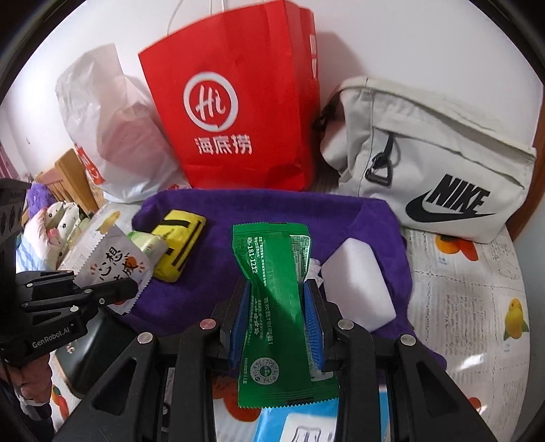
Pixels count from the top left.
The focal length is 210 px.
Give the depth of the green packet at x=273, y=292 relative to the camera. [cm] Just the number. 11.0
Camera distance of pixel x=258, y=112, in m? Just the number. 0.216
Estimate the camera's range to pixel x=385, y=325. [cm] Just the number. 15.0
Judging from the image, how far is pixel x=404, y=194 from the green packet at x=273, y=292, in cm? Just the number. 20.0
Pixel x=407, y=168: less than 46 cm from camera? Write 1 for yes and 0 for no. 1
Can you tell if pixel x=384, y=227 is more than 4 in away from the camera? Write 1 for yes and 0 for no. 1
